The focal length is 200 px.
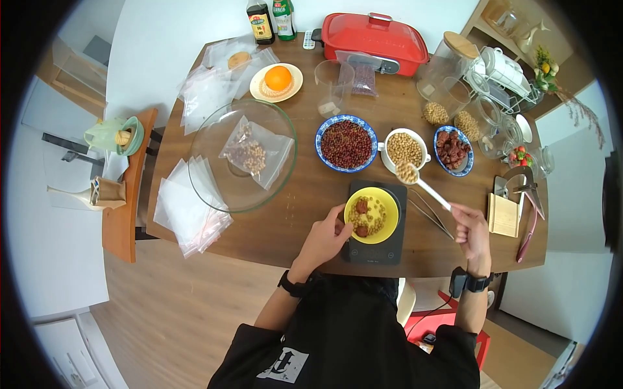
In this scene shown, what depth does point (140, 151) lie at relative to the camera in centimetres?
79.0

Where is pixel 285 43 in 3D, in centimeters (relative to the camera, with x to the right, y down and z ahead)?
(-10.9, -58.2, 55.9)

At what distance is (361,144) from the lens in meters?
0.450

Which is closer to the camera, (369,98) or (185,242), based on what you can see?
(185,242)

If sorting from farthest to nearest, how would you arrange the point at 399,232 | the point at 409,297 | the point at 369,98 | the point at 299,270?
1. the point at 409,297
2. the point at 369,98
3. the point at 399,232
4. the point at 299,270

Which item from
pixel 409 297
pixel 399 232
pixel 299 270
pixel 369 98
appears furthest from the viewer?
pixel 409 297

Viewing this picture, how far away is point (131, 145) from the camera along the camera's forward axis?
0.701 meters

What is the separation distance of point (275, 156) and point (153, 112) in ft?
3.519

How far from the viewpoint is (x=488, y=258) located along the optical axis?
26.5 cm

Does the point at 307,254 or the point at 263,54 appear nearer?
the point at 307,254

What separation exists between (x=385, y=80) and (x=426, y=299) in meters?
1.368

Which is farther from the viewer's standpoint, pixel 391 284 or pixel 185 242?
pixel 391 284

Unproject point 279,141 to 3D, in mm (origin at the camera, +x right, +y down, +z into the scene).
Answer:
(-85, -147, 463)

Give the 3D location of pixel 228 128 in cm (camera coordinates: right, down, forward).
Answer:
(-23.8, -20.2, 48.5)

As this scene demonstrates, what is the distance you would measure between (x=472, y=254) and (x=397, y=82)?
518 millimetres

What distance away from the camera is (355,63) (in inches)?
18.03

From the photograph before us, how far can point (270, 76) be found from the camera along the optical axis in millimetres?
442

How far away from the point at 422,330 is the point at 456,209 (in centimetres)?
73.9

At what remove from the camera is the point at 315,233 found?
0.384 meters

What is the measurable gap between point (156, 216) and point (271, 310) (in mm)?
407

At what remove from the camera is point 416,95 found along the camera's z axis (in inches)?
19.54

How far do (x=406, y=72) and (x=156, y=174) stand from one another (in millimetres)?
838

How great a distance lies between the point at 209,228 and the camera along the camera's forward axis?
1.476 feet
